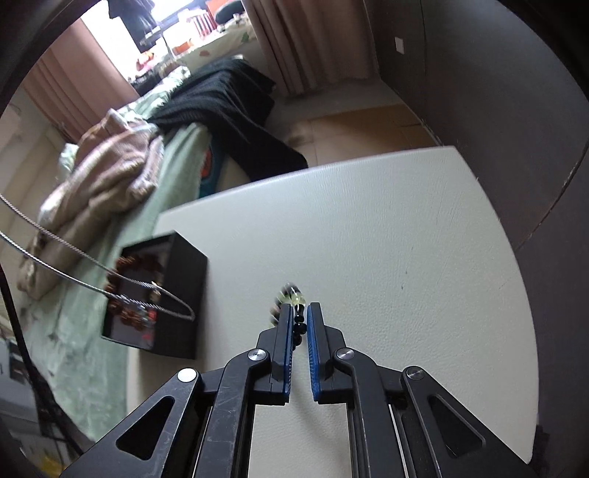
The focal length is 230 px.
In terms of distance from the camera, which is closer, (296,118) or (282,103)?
(296,118)

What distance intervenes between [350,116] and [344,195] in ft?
3.454

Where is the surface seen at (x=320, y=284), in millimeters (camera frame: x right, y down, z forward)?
(19, 27, 195)

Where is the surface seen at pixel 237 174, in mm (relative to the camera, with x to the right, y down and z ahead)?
(-198, -261, 700)

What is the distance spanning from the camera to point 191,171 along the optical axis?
1.513 feet

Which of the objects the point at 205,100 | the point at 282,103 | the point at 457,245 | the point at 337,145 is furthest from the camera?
the point at 282,103

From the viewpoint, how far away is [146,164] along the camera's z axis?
41.2 cm

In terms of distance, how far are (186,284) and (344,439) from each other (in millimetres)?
204

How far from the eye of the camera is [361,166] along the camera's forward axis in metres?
0.240

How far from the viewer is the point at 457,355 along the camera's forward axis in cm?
12.9

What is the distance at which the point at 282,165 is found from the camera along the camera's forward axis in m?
0.837

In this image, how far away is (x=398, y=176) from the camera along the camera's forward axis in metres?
0.219

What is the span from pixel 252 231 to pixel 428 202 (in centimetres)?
18.7

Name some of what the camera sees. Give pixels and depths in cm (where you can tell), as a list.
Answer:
- black box (180,270): 20.7 cm
- beaded bracelet (296,305)
- white tabletop (405,239): 18.7 cm

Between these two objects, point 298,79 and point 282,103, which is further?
point 282,103

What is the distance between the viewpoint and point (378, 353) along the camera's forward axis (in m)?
0.153

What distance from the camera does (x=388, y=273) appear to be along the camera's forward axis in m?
0.180

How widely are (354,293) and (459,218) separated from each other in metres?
0.127
